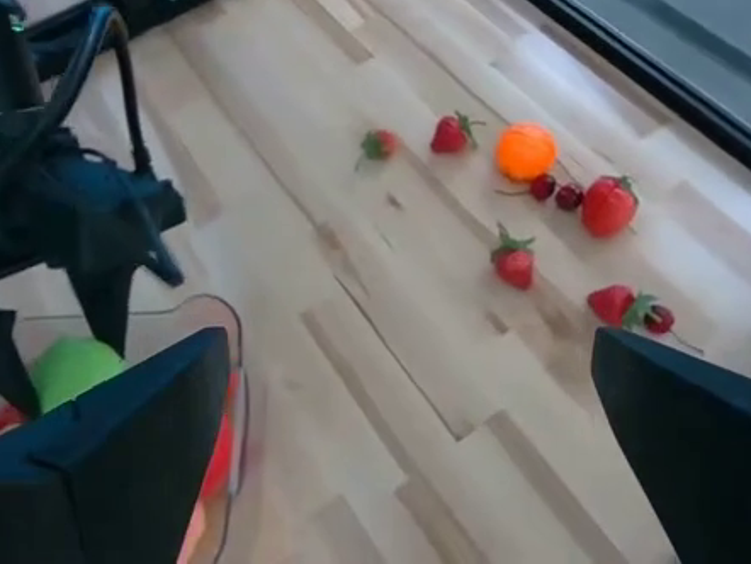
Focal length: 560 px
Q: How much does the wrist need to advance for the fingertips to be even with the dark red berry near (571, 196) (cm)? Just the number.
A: 37.0
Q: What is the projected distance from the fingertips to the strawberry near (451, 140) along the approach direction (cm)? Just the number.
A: 41.9
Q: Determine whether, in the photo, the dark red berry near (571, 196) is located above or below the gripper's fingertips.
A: Above.
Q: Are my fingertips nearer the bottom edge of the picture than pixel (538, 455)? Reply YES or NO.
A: NO.
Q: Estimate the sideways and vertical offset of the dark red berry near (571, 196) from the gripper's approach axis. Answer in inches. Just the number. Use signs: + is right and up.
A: (+6.3, -2.6)
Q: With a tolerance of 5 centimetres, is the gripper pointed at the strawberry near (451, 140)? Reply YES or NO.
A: NO.
